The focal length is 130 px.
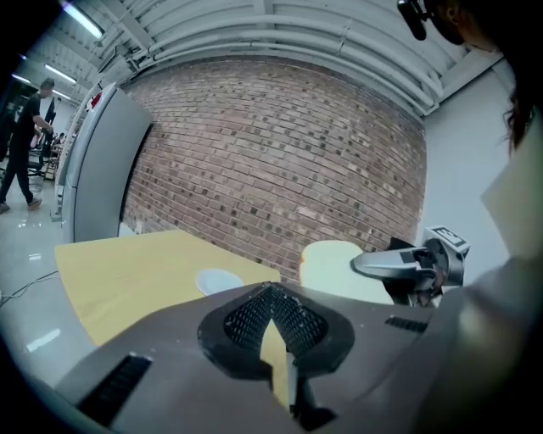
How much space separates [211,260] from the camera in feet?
1.632

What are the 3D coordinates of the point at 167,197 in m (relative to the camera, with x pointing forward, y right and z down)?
(0.877, -0.854, -0.164)

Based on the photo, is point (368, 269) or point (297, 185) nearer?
point (368, 269)

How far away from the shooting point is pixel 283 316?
0.085 meters

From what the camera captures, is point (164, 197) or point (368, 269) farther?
point (164, 197)

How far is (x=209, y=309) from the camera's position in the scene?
0.063 m

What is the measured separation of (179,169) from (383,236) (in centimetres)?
166.9

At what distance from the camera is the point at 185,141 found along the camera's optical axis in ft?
2.824

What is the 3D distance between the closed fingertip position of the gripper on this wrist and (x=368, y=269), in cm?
10.9

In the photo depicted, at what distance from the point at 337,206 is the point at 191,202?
1.038 m

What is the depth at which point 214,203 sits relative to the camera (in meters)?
0.848

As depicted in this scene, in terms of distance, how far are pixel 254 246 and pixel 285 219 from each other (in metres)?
0.275

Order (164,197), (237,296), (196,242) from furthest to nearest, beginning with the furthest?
(164,197) → (196,242) → (237,296)

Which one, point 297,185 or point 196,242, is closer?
point 196,242

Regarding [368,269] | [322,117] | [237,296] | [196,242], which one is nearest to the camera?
[237,296]

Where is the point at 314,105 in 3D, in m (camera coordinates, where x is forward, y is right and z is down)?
(0.793, 0.337, -0.891)

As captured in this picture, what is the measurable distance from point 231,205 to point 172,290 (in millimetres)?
643

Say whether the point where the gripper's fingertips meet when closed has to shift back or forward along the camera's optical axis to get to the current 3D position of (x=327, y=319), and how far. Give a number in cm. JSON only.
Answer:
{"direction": "back", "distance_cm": 5.7}

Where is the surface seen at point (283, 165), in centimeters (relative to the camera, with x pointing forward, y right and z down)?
(81.4, 8.1, -34.8)

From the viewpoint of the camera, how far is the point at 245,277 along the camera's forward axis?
1.552ft

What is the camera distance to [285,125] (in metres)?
0.809

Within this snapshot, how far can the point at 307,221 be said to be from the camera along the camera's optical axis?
81.1 centimetres

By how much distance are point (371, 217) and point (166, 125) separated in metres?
1.964

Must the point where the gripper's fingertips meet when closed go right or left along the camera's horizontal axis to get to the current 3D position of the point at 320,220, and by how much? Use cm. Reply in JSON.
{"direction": "right", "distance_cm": 31.0}

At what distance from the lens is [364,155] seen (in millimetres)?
777

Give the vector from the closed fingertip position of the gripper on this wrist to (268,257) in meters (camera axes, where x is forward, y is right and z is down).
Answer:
(0.722, -0.029, 0.211)

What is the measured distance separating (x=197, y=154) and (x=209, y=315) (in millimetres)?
1108
